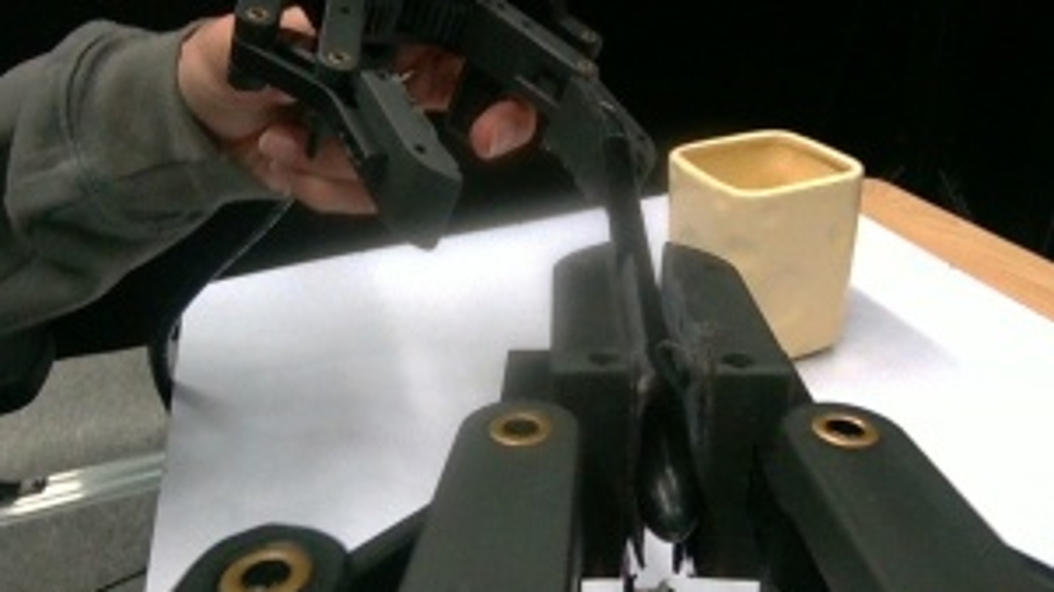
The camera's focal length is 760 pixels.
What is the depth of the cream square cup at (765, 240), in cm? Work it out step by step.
Real span ~ 9.7 cm
Edge pixels: (669, 230), (853, 250)
Span in the image = sqrt((853 - 669)**2 + (250 - 230)**2) = 185 px
Distance from the camera = focal length * real span / span in the image = 760 * 9.7 / 185 = 39.8 cm
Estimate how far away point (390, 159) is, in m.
0.17
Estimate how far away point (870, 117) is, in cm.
144.5
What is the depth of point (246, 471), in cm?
37.8
